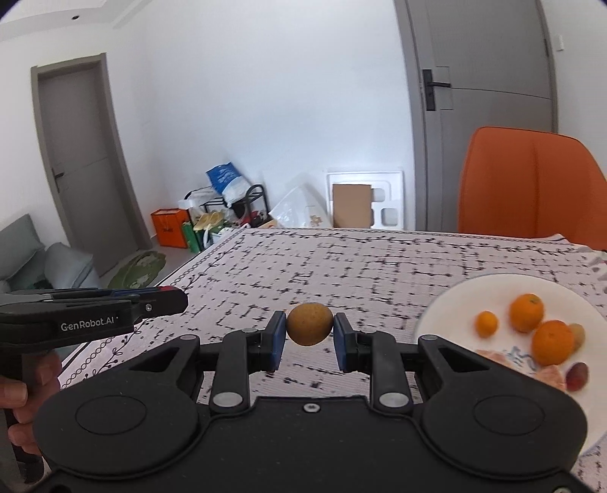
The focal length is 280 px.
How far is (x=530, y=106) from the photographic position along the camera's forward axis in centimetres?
102.8

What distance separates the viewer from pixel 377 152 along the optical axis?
153.8cm

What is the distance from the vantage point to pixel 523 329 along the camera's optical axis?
20.3 centimetres

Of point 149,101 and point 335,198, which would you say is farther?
point 149,101

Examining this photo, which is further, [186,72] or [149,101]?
[149,101]

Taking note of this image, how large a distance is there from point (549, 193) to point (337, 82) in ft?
4.278

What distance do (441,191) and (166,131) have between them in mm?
2147

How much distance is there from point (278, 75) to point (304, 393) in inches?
70.21

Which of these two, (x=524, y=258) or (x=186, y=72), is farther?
(x=186, y=72)

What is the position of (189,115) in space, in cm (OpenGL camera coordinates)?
(-94.3, 104.8, -186.8)

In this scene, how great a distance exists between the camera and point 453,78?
3.783 ft

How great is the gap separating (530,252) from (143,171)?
9.415 feet

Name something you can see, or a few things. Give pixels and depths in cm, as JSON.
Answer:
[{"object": "round brownish-yellow fruit", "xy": [309, 328], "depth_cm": 12.6}, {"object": "white plate", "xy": [489, 292], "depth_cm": 24.0}]

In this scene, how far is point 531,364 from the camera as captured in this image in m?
0.178

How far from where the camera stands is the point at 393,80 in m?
1.297

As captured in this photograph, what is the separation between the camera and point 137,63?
5.782 feet

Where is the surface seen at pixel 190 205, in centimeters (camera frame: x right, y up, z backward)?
(-91.5, 33.9, -198.8)

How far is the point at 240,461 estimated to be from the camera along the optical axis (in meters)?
0.039
